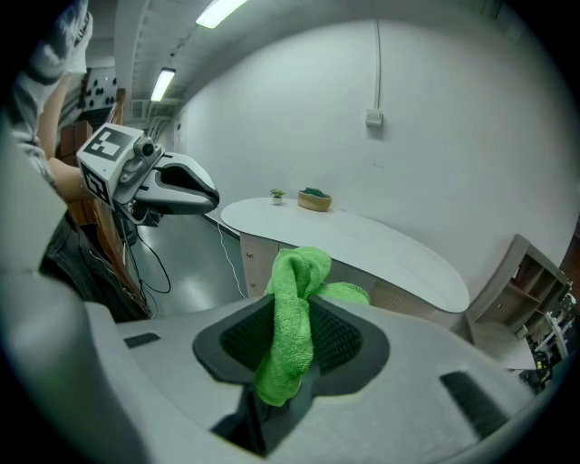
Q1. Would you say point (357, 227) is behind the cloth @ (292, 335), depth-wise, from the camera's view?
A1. yes

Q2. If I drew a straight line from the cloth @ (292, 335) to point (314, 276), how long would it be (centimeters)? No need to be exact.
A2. ~5 centimeters

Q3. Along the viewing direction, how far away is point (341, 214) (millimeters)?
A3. ~793 millimeters

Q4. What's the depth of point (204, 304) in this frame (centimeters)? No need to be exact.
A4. ~93 centimeters

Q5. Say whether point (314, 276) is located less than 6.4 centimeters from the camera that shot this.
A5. no

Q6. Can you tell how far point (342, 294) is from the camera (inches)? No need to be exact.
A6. ~5 inches

